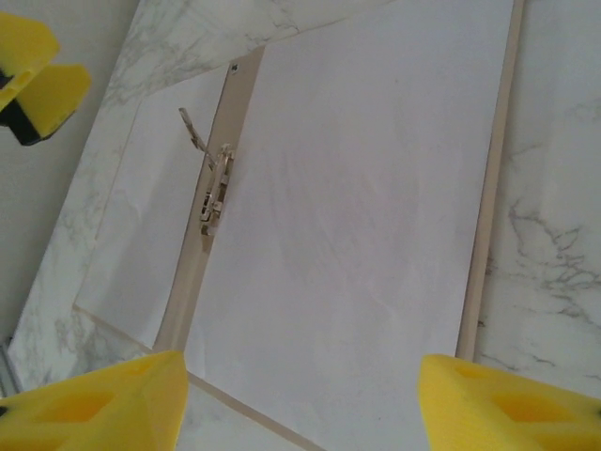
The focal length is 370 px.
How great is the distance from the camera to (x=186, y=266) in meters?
0.343

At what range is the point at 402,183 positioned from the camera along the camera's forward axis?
0.220 meters

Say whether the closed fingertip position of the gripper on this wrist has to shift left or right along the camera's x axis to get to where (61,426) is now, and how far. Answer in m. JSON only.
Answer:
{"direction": "left", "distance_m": 0.039}

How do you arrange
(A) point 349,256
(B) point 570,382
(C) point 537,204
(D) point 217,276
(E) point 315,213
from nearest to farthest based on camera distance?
(B) point 570,382
(C) point 537,204
(A) point 349,256
(E) point 315,213
(D) point 217,276

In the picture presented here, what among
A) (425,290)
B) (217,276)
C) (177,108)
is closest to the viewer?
(425,290)

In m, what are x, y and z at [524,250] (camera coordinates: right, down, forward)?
(0.104, 0.010, 0.170)

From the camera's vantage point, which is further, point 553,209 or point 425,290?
point 425,290

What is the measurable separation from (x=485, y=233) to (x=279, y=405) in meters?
0.162

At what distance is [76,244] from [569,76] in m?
0.604

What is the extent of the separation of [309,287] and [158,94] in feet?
1.260

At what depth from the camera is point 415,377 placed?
18.7 centimetres

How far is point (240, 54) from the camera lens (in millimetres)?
383

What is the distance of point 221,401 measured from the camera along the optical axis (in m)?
0.269

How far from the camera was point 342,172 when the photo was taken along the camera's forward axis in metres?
0.252

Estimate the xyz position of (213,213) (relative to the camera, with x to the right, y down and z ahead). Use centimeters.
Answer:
(-7.6, -1.3, 32.3)

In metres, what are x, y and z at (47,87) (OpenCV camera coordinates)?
(-0.199, -0.111, 0.288)

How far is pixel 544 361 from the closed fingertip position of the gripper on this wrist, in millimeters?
122

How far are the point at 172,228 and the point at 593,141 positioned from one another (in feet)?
1.118

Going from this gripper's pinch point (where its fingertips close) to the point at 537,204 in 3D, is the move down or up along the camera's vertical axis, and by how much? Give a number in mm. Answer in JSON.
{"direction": "up", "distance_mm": 47}

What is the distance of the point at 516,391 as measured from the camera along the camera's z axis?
0.070m

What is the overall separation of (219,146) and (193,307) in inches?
6.07

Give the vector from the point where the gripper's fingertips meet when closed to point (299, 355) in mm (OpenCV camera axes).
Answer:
(-1, 45, 143)

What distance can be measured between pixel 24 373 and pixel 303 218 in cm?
54.8

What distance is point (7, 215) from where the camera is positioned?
625mm

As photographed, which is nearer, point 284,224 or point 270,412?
point 270,412

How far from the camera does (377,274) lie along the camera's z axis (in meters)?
0.215

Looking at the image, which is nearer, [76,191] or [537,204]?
[537,204]
